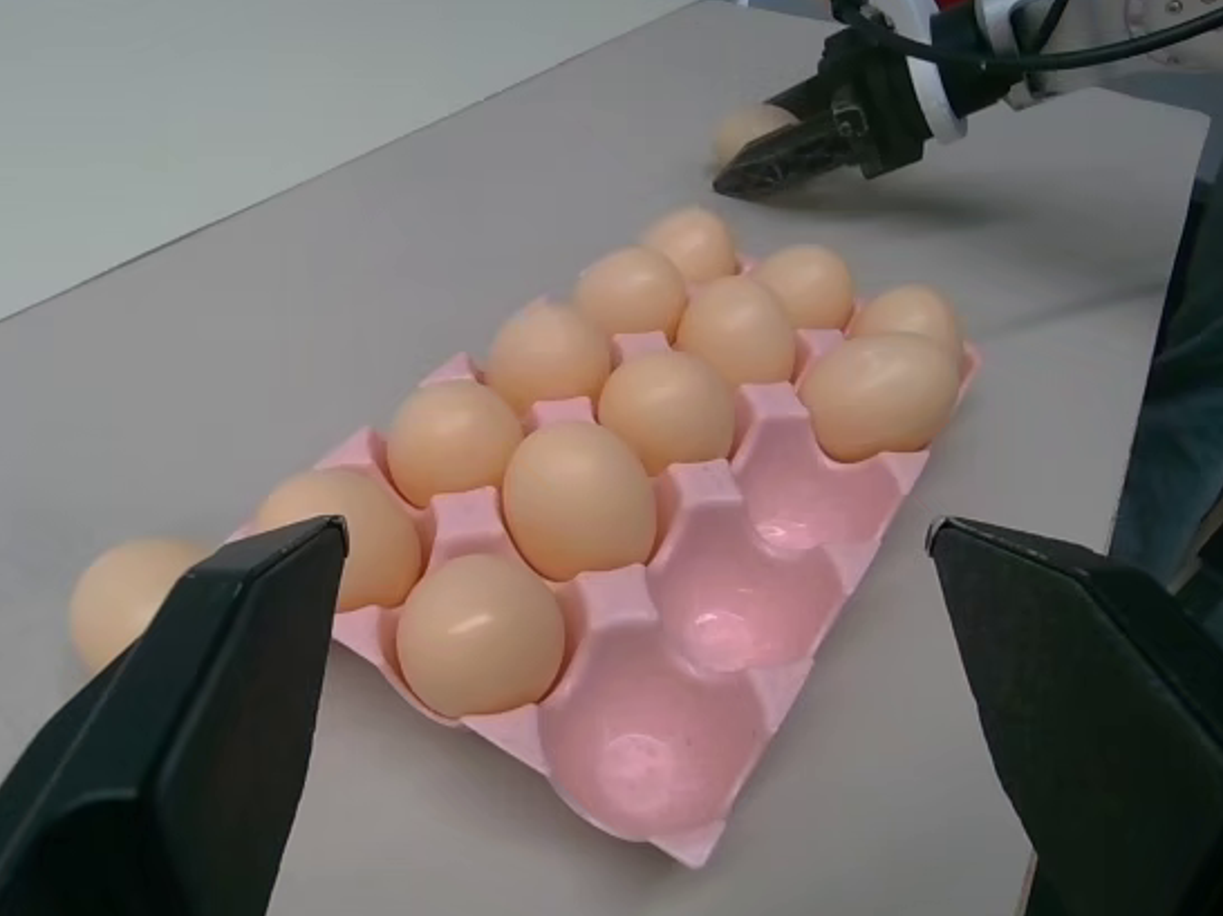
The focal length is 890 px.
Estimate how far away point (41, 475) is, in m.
0.27
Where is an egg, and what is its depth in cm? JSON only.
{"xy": [482, 628], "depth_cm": 18.8}
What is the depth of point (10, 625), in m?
0.23
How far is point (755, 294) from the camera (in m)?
0.28
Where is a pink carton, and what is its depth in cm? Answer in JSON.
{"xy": [693, 646], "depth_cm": 23.1}
